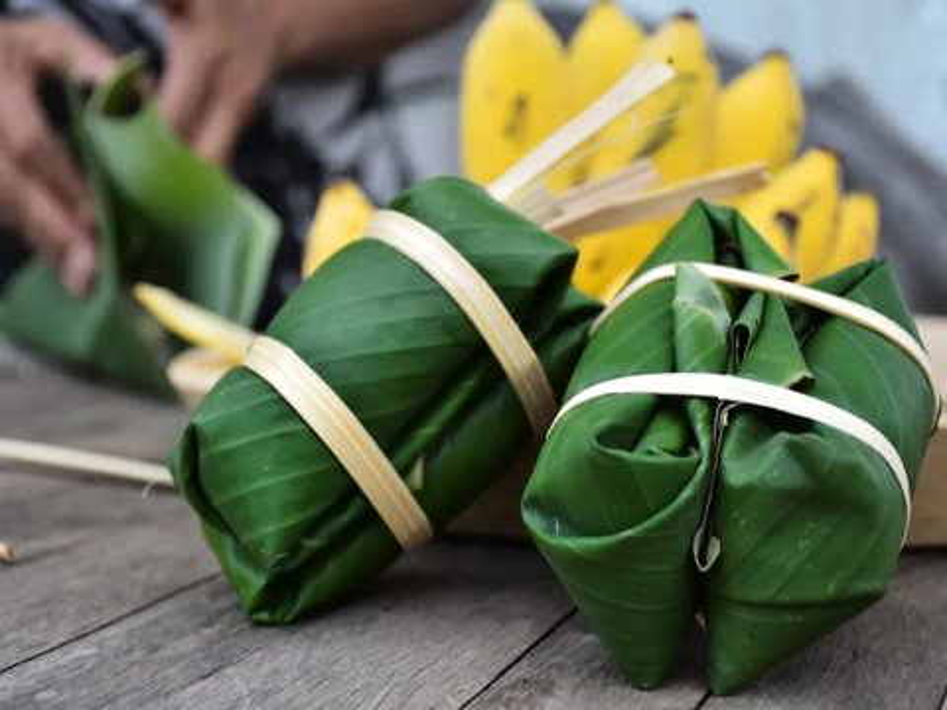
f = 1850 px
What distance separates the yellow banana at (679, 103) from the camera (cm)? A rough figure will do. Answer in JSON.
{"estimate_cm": 71}
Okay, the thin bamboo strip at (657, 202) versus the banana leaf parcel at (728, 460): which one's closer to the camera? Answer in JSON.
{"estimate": "banana leaf parcel"}
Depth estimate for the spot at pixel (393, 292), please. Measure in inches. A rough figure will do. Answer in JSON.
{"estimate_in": 21}
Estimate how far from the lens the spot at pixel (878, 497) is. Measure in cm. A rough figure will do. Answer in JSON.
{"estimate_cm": 46}
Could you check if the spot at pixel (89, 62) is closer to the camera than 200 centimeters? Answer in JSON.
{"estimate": true}
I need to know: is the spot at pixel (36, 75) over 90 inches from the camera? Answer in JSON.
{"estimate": false}
